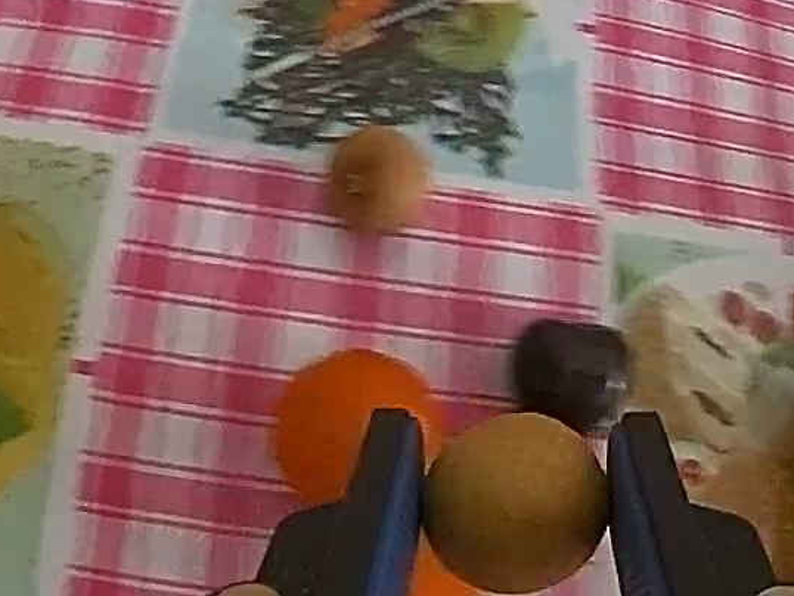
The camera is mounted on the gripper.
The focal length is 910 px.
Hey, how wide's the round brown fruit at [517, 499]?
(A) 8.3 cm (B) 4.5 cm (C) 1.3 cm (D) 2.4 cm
D
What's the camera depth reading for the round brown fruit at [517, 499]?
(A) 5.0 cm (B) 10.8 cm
B
